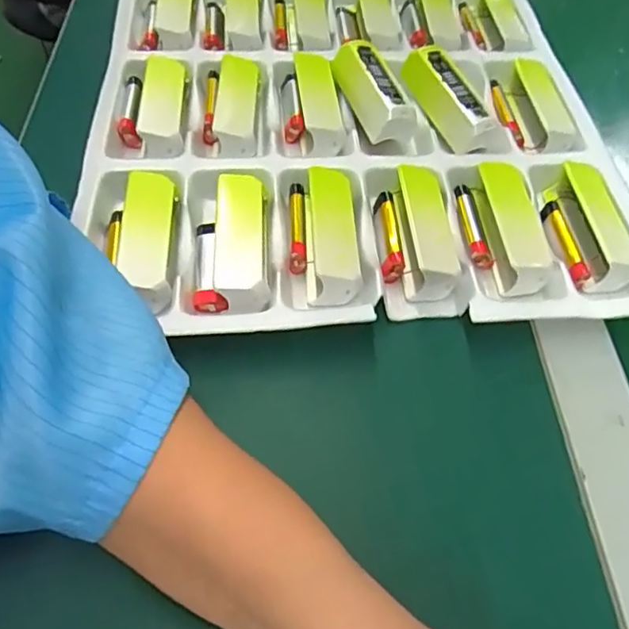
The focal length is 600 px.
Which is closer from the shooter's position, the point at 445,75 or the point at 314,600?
the point at 314,600

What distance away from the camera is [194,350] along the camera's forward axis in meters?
0.283

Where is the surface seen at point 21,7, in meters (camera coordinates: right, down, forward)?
(-0.517, -0.542, 1.072)

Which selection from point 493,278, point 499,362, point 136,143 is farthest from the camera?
point 136,143

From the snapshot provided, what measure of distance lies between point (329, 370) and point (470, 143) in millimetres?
177

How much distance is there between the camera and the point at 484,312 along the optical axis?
292 millimetres

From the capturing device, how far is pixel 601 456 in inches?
10.63

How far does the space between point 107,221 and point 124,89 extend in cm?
11.1

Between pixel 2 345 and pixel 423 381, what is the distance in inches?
7.39

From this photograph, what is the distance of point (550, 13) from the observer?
1.095 m

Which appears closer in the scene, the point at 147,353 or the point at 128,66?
the point at 147,353

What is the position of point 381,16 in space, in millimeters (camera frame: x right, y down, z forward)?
(54, -238, 472)

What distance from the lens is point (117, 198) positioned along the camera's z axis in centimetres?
33.3

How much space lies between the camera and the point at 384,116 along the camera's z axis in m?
0.354

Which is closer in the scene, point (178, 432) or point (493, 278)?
point (178, 432)

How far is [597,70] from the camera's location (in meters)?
1.009

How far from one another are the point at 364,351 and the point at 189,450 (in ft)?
0.395

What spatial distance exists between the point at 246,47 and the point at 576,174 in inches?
9.51

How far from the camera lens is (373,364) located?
0.302 metres

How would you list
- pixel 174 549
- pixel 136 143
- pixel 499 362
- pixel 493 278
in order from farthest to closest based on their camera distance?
pixel 136 143 > pixel 493 278 > pixel 499 362 > pixel 174 549

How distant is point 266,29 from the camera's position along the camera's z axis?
1.426ft

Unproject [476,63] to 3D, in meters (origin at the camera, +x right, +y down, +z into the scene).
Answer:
(0.114, -0.177, 0.414)

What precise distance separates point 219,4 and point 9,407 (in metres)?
0.372
